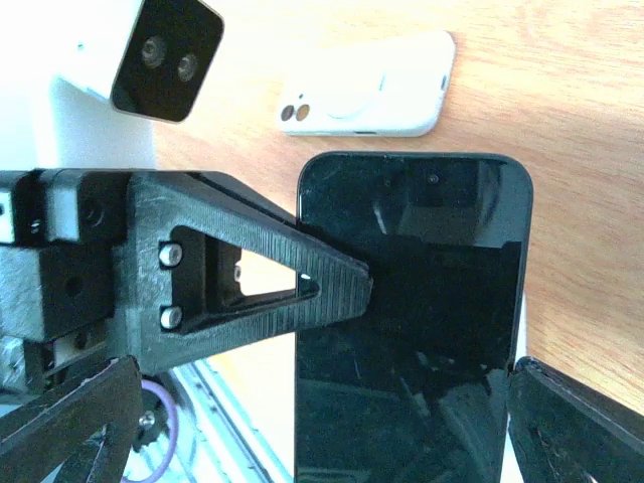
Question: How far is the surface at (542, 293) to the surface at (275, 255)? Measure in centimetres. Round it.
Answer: ~16 centimetres.

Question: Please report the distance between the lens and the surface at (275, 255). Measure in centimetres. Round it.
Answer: ~12 centimetres.

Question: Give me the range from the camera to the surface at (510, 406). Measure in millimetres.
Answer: ~92 millimetres.

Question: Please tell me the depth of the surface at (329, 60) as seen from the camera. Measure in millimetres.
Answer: ~332 millimetres.

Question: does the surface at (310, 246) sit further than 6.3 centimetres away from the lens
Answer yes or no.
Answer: Yes.

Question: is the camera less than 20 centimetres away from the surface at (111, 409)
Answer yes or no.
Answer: Yes.

